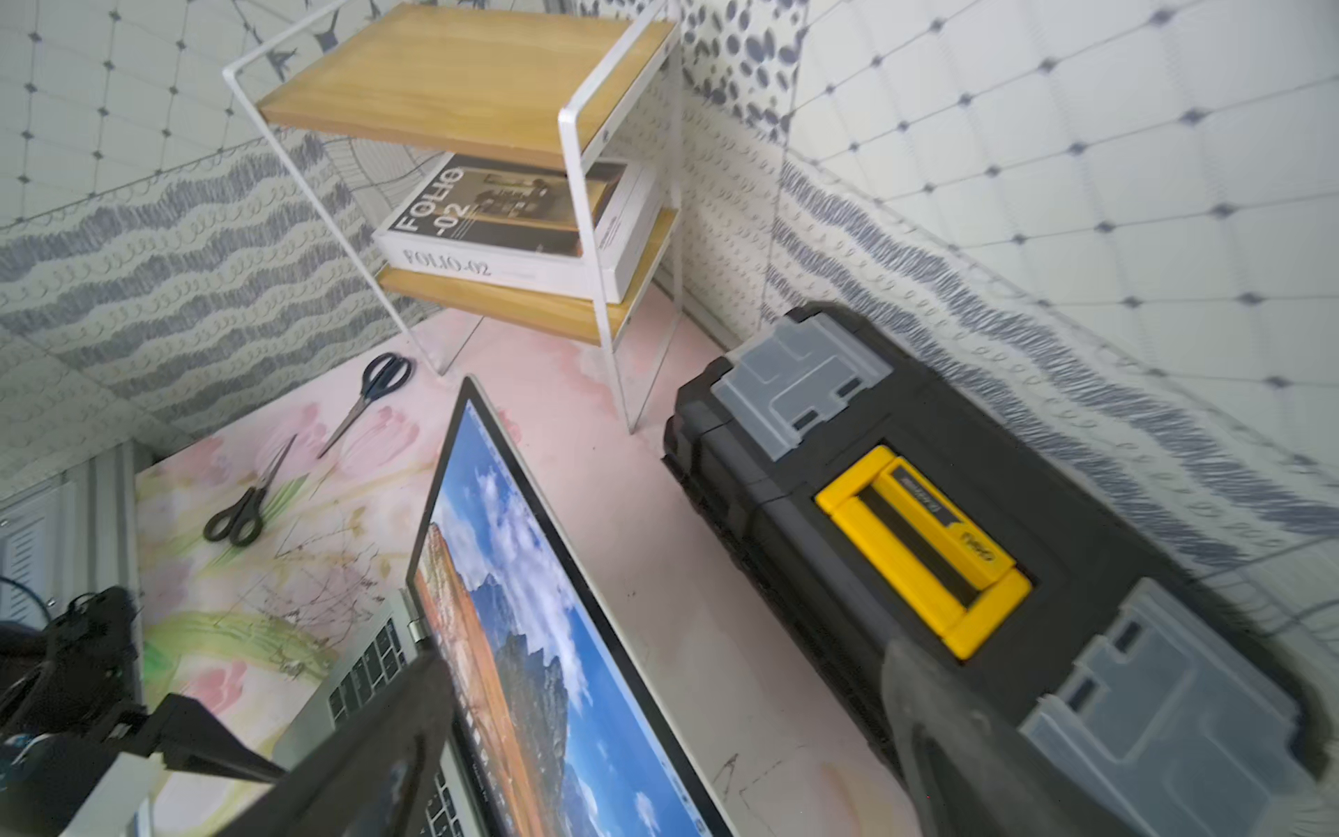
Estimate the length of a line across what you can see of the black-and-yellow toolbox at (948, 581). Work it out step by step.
Physical size ≈ 21.7 cm
Edge pixels: (839, 696), (1057, 469)
Apparent size = √((1057 - 839)² + (696 - 469)²) = 315 px
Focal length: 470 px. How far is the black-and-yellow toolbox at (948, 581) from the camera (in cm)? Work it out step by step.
Depth = focal length · physical size / apparent size = 470 · 21.7 / 315 = 32.4 cm
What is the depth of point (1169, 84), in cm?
21.8
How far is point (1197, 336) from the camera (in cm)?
25.4
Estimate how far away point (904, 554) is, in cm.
30.8
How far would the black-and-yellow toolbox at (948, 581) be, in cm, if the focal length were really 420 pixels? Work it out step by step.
Depth = focal length · physical size / apparent size = 420 · 21.7 / 315 = 28.9 cm
